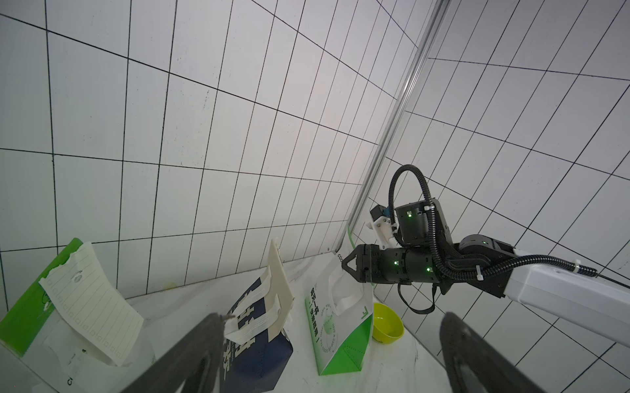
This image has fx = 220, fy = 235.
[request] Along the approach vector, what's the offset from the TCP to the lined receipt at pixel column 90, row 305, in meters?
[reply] 0.111 m.
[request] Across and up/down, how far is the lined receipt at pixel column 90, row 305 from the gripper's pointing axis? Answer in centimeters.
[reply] Left: 26.8 cm, down: 12.8 cm.
